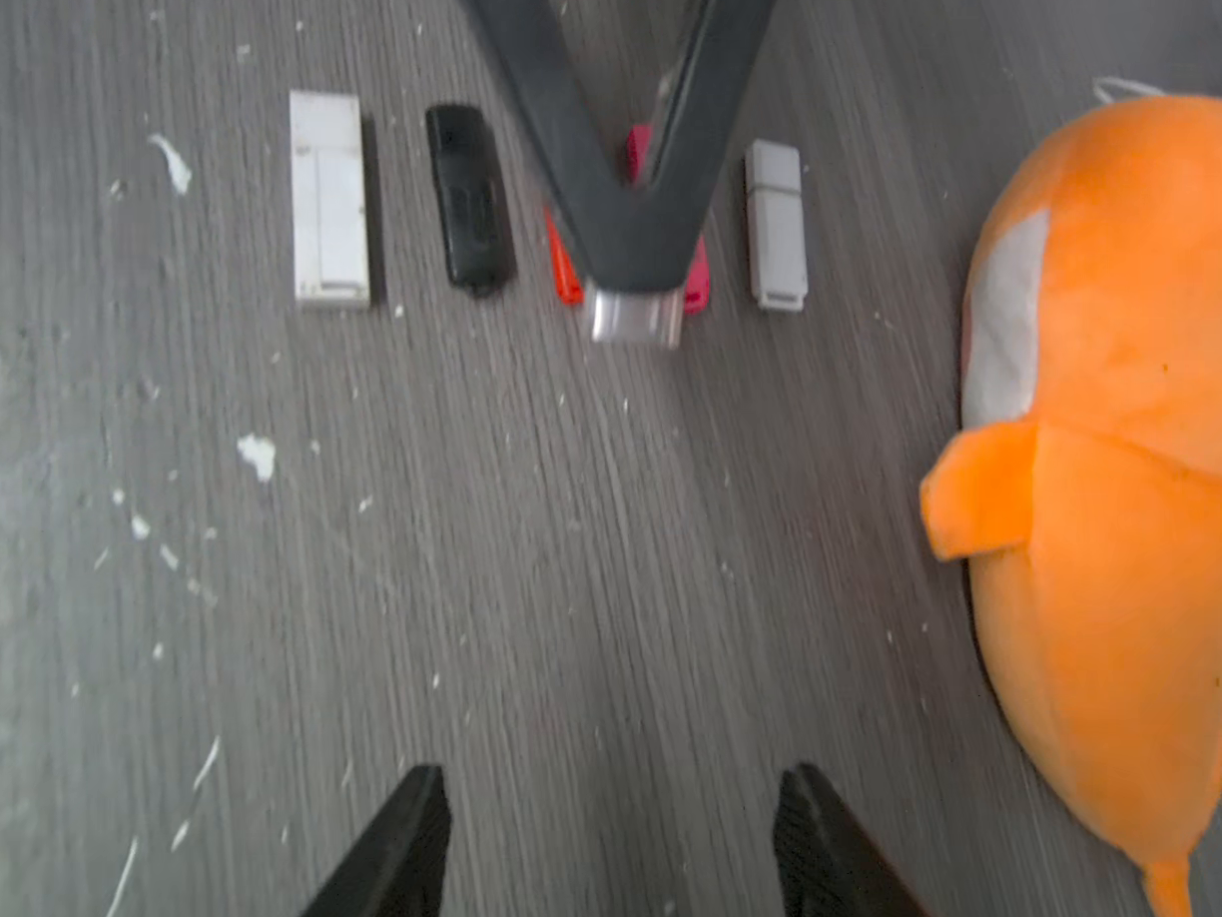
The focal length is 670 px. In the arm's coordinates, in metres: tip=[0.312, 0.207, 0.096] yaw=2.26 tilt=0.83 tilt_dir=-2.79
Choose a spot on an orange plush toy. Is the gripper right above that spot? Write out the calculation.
Orange plush toy: at (1190, 292)
Going straight down, the gripper lands at: (518, 725)
Offset right in the image ≈ 0.146 m
Offset up in the image ≈ 0.097 m
Image right, in the arm's axes = (cos(yaw), sin(yaw)) = (cos(2.26), sin(2.26)) = (-0.636, 0.772)
Image up, in the arm's axes = (-sin(yaw), cos(yaw)) = (-0.772, -0.636)
Move = offset right × image right + offset up × image up = 0.146 × (-0.636, 0.772) + 0.097 × (-0.772, -0.636) = (-0.168, 0.051) m
New position = tip + move = (0.312, 0.207) + (-0.168, 0.051) = (0.144, 0.258) m
Distance to move = √((-0.168)² + 0.051²) = 0.176 m
Lined up (within 0.02 m)? 0.176 ≥ 0.02, so no
